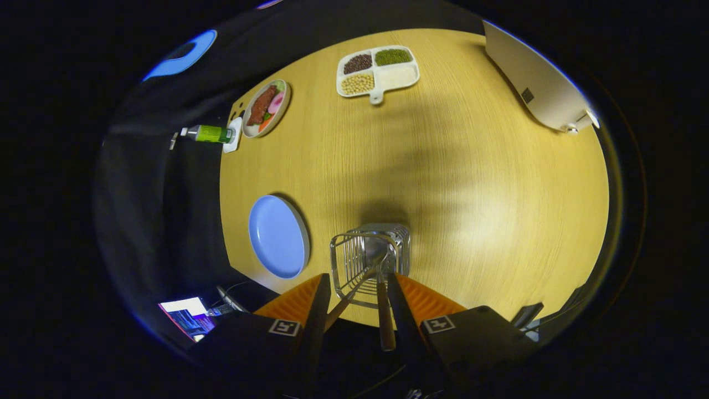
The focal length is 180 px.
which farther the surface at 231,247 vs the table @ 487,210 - The surface at 231,247.
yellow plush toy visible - No.
